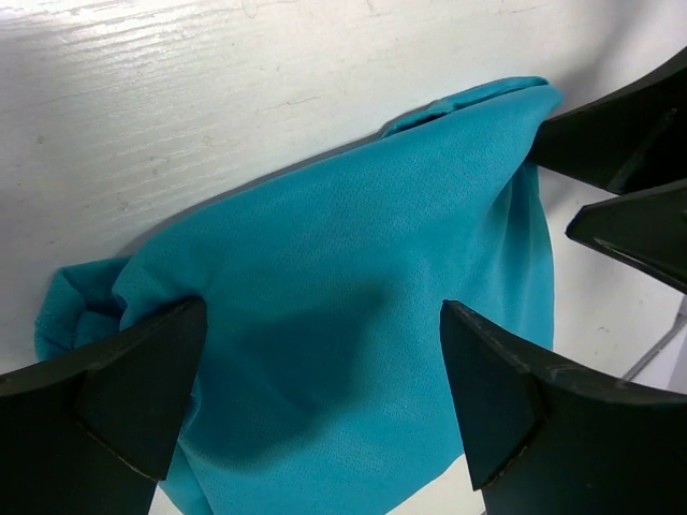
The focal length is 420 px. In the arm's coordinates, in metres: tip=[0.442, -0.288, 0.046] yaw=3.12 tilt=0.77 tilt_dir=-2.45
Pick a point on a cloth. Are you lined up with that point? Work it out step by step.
Cloth: at (323, 268)
Going straight down, the gripper lands at: (297, 292)
Offset right in the picture ≈ 0.011 m
Offset up in the picture ≈ 0.008 m
Picture right, in the arm's axes = (cos(yaw), sin(yaw)) = (cos(3.12), sin(3.12)) = (-1.000, 0.022)
Picture up, in the arm's axes = (-sin(yaw), cos(yaw)) = (-0.022, -1.000)
Move = offset right × picture right + offset up × picture up = 0.011 × (-1.000, 0.022) + 0.008 × (-0.022, -1.000) = (-0.011, -0.008) m
Goal = tip + move = (0.442, -0.288) + (-0.011, -0.008) = (0.431, -0.296) m
Distance to move = √((-0.011)² + (-0.008)²) = 0.014 m
Lined up (within 0.02 m)? 0.014 < 0.02, so yes
